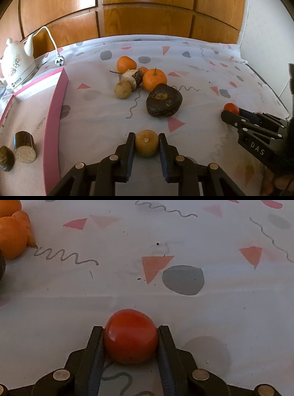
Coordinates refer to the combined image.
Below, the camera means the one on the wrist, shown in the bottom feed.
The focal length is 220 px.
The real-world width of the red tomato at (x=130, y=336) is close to 2.7 cm.
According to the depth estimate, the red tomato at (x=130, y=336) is 10.5 cm from the camera.
